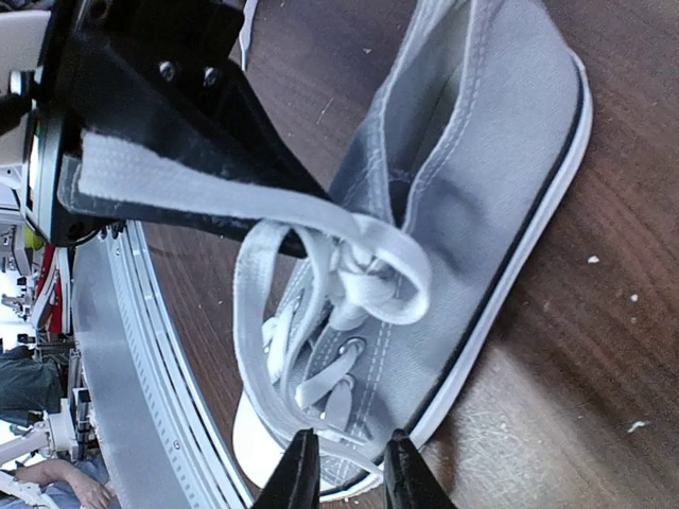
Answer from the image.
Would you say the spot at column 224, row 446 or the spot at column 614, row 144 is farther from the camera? The spot at column 224, row 446.
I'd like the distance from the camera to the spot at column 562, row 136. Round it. 10 cm.
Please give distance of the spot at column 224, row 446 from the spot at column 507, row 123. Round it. 29 cm.
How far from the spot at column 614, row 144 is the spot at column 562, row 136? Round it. 4 cm.
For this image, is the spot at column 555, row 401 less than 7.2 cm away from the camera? No.
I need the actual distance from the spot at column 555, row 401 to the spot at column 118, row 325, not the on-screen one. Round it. 51 cm.
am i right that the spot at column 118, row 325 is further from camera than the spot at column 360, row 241 Yes.
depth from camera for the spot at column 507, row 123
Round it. 10 cm.
